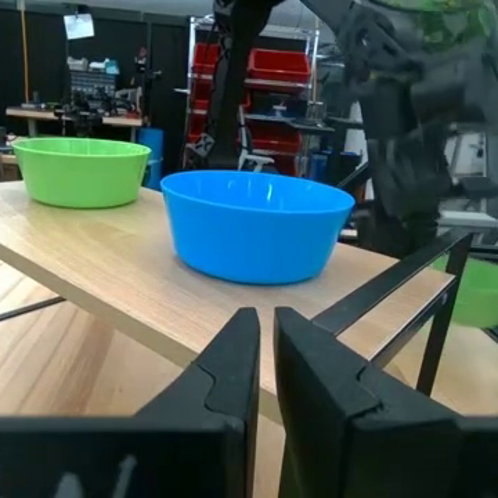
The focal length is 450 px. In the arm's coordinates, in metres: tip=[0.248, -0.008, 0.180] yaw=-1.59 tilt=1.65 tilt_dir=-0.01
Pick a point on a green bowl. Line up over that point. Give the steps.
Green bowl: pixel (80, 172)
Spot straight below the gripper: below the picture
Gap right in the picture ≈ -0.130 m
Gap up in the picture ≈ 0.266 m
Picture right, in the arm's axes = (cos(yaw), sin(yaw)) = (cos(-1.59), sin(-1.59)) = (-0.019, -1.000)
Picture up, in the arm's axes = (-sin(yaw), cos(yaw)) = (1.000, -0.019)
Move = gap right × picture right + gap up × picture up = -0.130 × (-0.019, -1.000) + 0.266 × (1.000, -0.019) = (0.268, 0.125) m
Goal = tip + move = (0.248, -0.008) + (0.268, 0.125) = (0.516, 0.117) m
Length of the move = √(0.268² + 0.125²) = 0.296 m
Lined up already (within 0.02 m)? 0.296 ≥ 0.02, so no
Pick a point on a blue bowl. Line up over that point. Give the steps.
Blue bowl: pixel (256, 222)
Spot straight below the gripper: below the picture
Gap right in the picture ≈ 0.004 m
Gap up in the picture ≈ 0.124 m
Picture right, in the arm's axes = (cos(yaw), sin(yaw)) = (cos(-1.59), sin(-1.59)) = (-0.019, -1.000)
Picture up, in the arm's axes = (-sin(yaw), cos(yaw)) = (1.000, -0.019)
Move = gap right × picture right + gap up × picture up = 0.004 × (-0.019, -1.000) + 0.124 × (1.000, -0.019) = (0.124, -0.006) m
Goal = tip + move = (0.248, -0.008) + (0.124, -0.006) = (0.372, -0.014) m
Length of the move = √(0.124² + (-0.006)²) = 0.124 m
Lined up already (within 0.02 m)? 0.124 ≥ 0.02, so no
